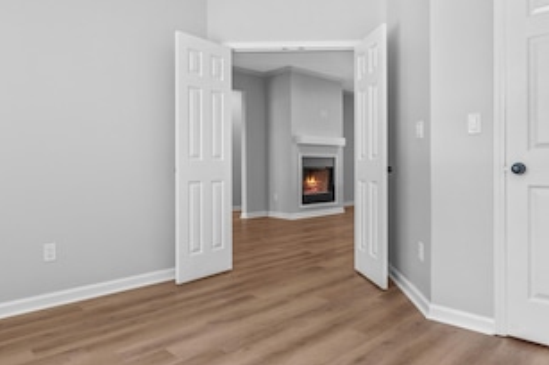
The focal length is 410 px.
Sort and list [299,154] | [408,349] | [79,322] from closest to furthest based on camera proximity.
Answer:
[408,349] < [79,322] < [299,154]

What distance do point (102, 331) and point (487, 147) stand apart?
96.5 inches

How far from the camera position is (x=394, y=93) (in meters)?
3.42

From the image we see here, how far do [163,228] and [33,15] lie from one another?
184 centimetres

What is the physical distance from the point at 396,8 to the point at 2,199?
10.6 ft

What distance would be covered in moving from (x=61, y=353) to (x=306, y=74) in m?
6.32

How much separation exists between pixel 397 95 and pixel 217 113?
1549mm

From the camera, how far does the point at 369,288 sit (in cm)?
322

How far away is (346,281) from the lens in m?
3.41

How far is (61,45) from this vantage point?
2862 mm

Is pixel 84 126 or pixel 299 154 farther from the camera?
pixel 299 154

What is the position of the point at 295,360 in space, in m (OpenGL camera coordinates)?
(0.10, -0.86, -2.07)

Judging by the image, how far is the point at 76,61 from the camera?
2939mm

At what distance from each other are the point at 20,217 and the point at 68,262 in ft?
1.51

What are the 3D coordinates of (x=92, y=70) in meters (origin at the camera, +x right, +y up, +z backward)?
(-1.37, 0.84, -3.03)

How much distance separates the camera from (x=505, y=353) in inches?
84.3

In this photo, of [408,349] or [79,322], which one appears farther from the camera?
[79,322]

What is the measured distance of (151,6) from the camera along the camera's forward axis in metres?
3.36

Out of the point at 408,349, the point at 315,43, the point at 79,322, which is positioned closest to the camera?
the point at 408,349

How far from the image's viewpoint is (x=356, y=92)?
3.76 metres

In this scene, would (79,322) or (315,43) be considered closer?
(79,322)

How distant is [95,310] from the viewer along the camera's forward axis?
2801 mm

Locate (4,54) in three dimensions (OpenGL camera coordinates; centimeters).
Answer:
(-175, 84, -261)
